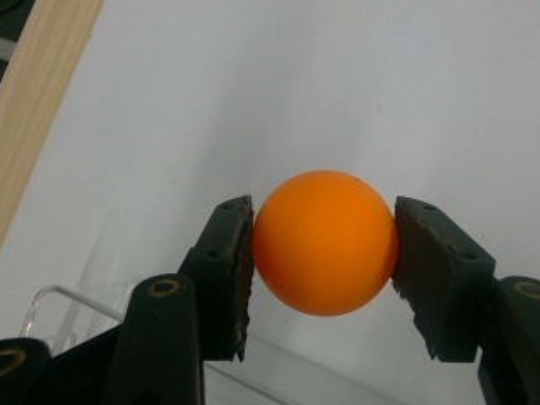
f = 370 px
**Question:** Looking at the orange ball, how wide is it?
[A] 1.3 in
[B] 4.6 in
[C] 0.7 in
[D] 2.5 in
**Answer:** A

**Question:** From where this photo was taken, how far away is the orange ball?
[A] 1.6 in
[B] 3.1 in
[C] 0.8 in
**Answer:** B

